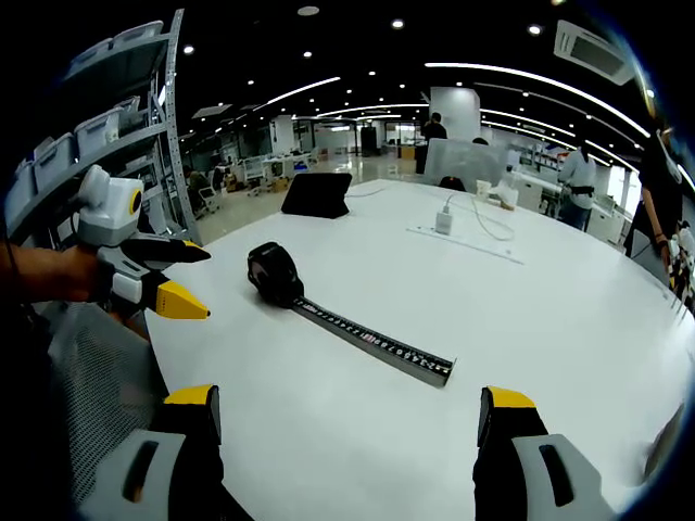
What's the range from the camera to the surface at 507,388? (in centimetres) Answer in a sentence.
=> The surface at 507,388 appears at a camera distance of 19.0 centimeters.
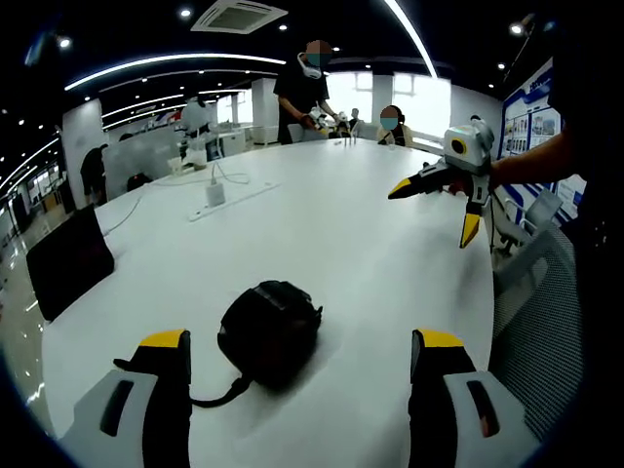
What's the range from the camera to the surface at 414,110? (in centimetres) Answer in a sentence.
=> The surface at 414,110 appears at a camera distance of 388.2 centimeters.
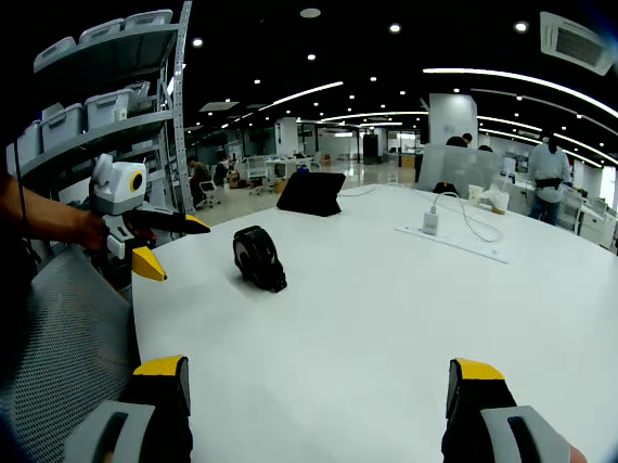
What's the range from the camera to the surface at 480,117? (in centimetres) Answer in a sentence.
=> The surface at 480,117 appears at a camera distance of 429.4 centimeters.
